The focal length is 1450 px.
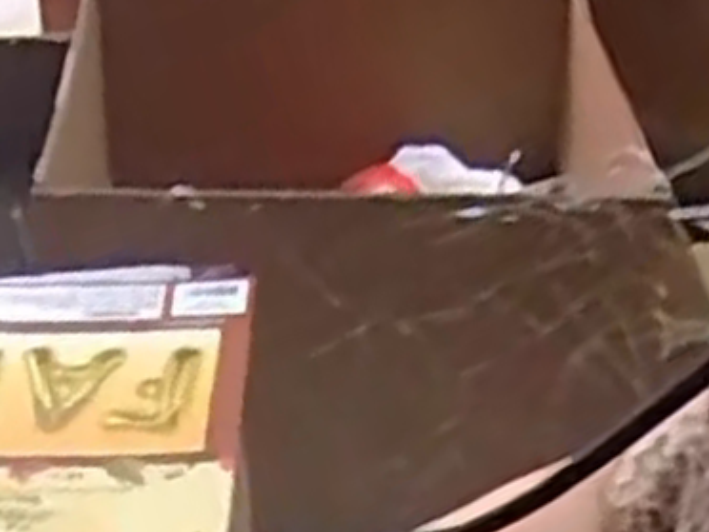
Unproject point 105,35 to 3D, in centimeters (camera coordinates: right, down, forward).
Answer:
(-22.0, -20.4, 126.7)

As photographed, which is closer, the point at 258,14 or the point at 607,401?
the point at 607,401

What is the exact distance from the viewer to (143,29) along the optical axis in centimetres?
126.9

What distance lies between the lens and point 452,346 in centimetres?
107.2

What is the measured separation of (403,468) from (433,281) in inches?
7.18

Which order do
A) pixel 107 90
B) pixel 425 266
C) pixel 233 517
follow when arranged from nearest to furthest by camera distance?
1. pixel 233 517
2. pixel 425 266
3. pixel 107 90

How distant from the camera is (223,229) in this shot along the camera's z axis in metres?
1.009

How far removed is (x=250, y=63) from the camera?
53.02 inches

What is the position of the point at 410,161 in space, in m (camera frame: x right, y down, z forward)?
(0.050, -0.096, 1.331)

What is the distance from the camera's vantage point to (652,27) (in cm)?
140.9

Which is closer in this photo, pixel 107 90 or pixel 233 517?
pixel 233 517

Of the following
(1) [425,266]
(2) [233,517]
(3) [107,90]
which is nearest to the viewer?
(2) [233,517]

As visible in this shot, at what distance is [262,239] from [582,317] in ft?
0.792

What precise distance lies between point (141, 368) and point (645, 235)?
54.0 cm

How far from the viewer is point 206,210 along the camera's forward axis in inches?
39.73

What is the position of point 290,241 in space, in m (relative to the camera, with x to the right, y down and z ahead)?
(-0.044, -0.017, 0.997)

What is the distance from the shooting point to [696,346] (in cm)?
107.3

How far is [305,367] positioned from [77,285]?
1.480 feet

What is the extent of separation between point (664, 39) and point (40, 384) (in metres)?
0.972

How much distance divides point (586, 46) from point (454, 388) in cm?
30.9

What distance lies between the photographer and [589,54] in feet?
3.879

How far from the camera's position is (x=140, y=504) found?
524 mm

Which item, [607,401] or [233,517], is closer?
[233,517]
